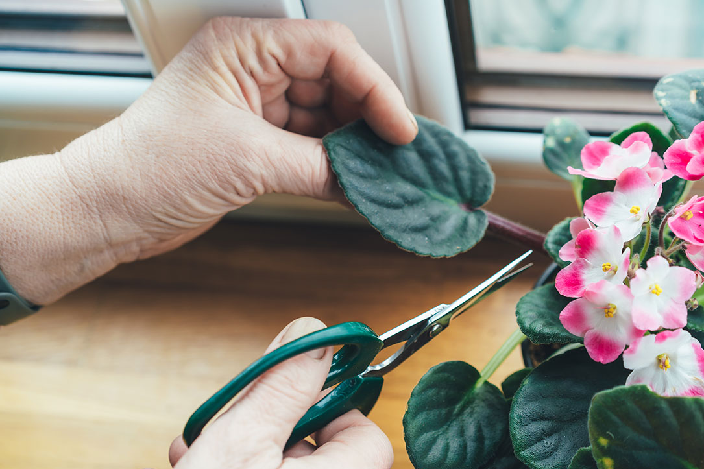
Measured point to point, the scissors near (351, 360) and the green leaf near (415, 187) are 10.1 cm apart.
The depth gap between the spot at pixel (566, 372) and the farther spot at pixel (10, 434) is 13.5 cm.
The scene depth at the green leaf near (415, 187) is 42.9 cm.
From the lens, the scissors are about 37.5 cm away.
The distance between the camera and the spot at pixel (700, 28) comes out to 53.7 cm.
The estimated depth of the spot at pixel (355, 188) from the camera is 40.6 cm.
